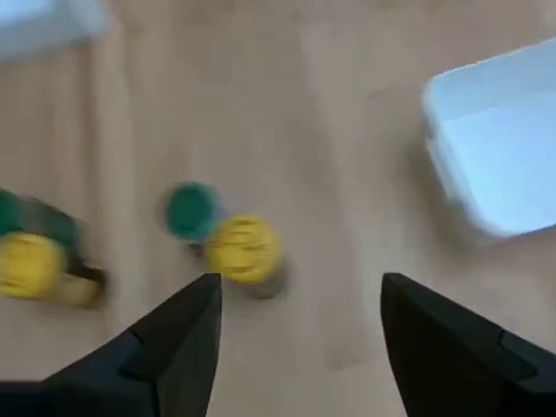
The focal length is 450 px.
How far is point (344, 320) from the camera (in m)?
0.39
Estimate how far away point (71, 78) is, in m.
0.51
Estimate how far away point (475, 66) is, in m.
0.35
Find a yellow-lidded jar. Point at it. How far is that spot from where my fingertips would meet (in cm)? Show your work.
Where the fingertips would meet: at (302, 289), depth ≈ 10.9 cm
Yellow-lidded jar: at (244, 250), depth ≈ 30.7 cm
Forward = object depth - fingertip depth = 30.7 - 10.9 = 19.8 cm
Right of the fingertips ≈ -2.1 cm
Down from the fingertips ≈ 0.7 cm
Total distance = √(forward² + right² + down²) = √(19.8² + (-2.1)² + 0.7²) = 19.9 cm
